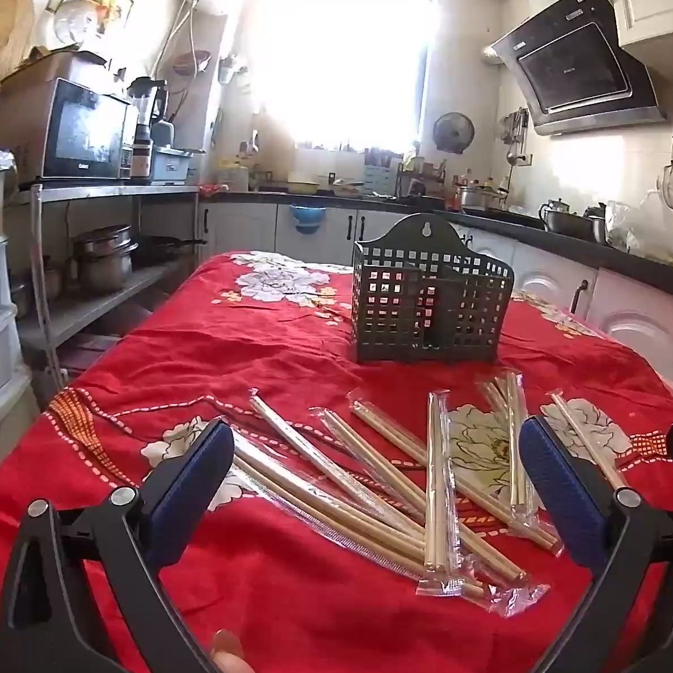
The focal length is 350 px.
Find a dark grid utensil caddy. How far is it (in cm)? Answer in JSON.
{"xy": [427, 297], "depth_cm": 37.8}
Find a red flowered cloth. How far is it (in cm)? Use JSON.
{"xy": [329, 627], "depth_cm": 11.2}
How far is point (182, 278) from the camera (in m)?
1.64
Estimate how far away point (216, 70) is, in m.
1.52
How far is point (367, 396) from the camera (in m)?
0.31
